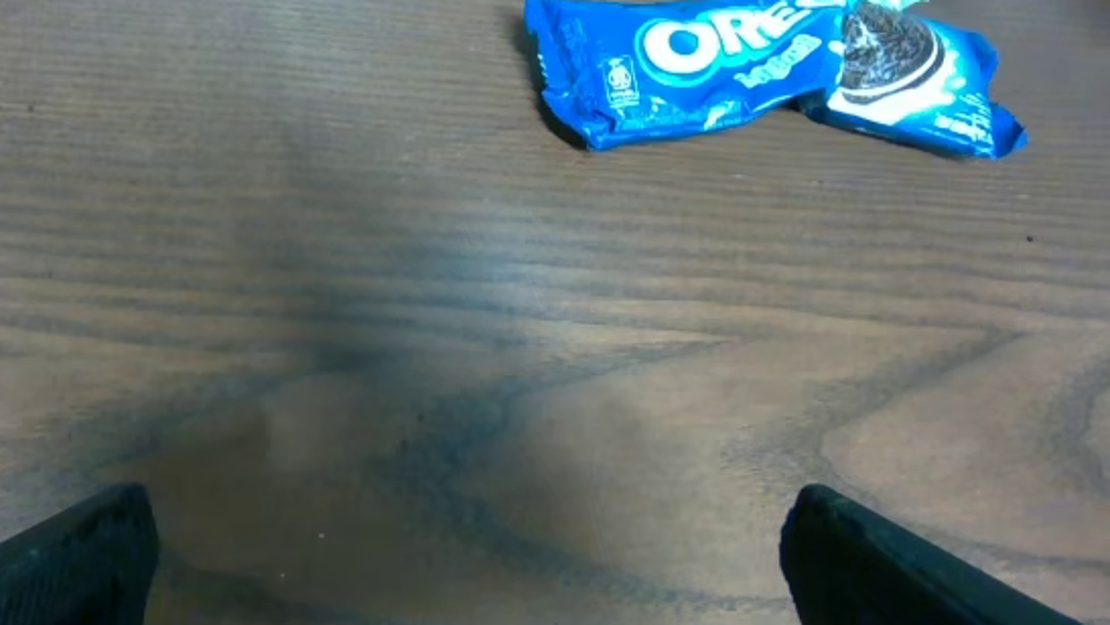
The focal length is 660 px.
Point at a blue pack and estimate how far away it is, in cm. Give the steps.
Location: (666, 70)
Edges: (542, 70), (841, 70)
Apparent size = 841 - 542 = 299 px
Actual size ≈ 10.6 cm
Distance = focal length * actual size / apparent size = 660 * 10.6 / 299 = 23.4 cm
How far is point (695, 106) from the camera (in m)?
0.22
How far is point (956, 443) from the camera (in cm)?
20.5
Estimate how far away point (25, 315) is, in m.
0.17
